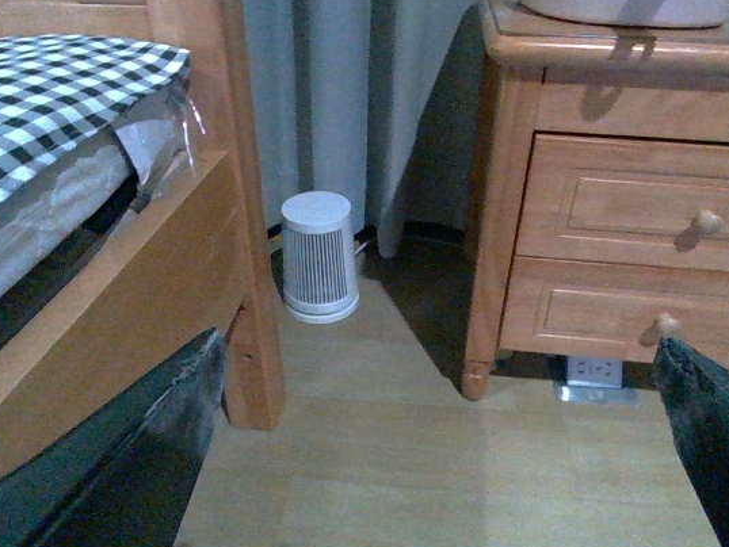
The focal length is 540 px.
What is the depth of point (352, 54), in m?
0.813
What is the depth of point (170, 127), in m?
0.420
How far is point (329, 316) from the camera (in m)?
0.903
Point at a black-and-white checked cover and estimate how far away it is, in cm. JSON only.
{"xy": [53, 98], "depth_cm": 31.1}
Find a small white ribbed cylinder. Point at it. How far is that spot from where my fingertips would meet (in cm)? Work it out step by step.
Where the fingertips would meet: at (445, 337), depth ≈ 10.2 cm
Small white ribbed cylinder: at (320, 256), depth ≈ 85.7 cm
Ahead = object depth - fingertip depth = 85.7 - 10.2 = 75.5 cm
Right of the fingertips ≈ -12.1 cm
Down from the fingertips ≈ 0.9 cm
Distance = sqrt(ahead^2 + right^2 + down^2) = sqrt(75.5^2 + (-12.1)^2 + 0.9^2) = 76.5 cm
